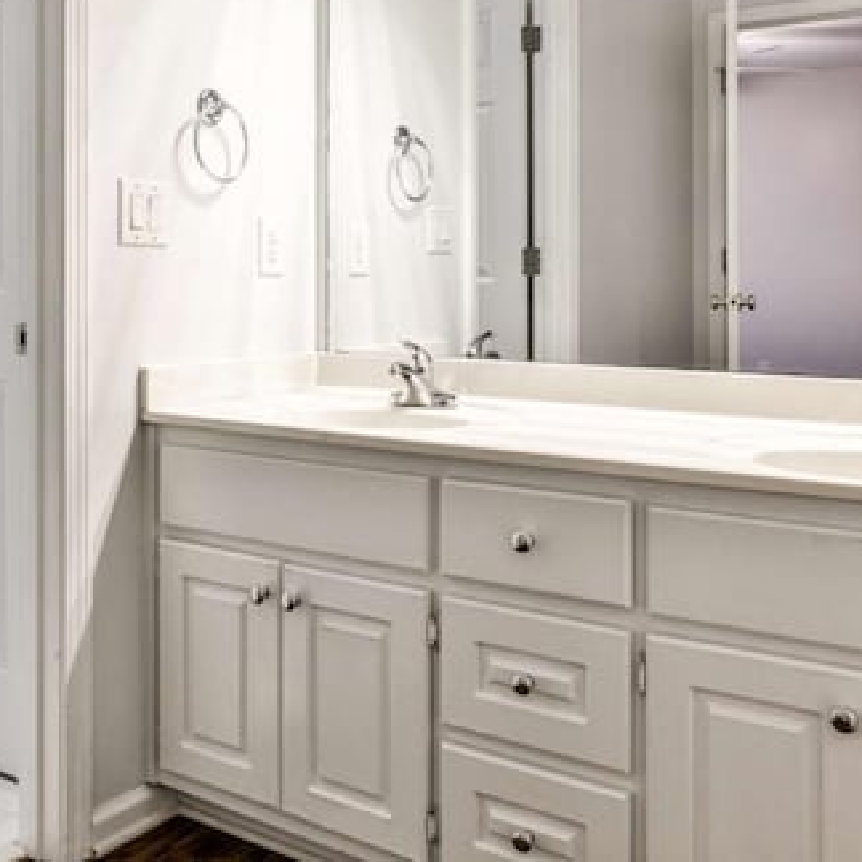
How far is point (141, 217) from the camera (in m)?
2.033
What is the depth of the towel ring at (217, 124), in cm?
220.7
